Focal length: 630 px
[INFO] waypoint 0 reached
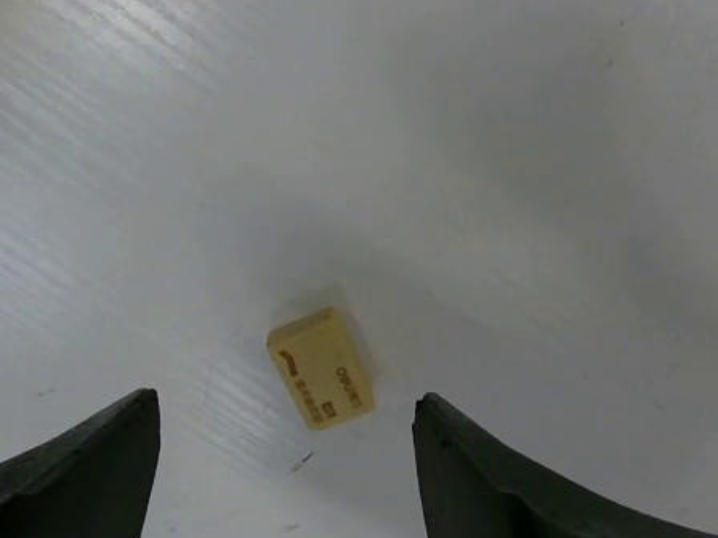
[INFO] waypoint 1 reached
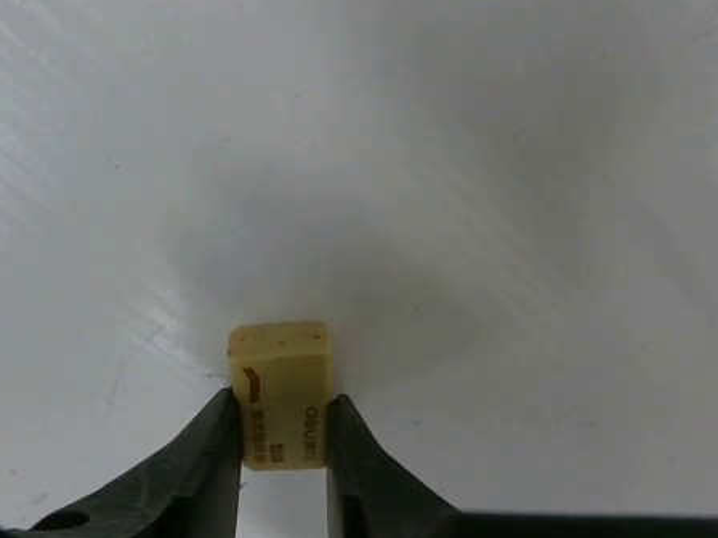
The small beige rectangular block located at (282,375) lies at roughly 5.4 in from the camera.
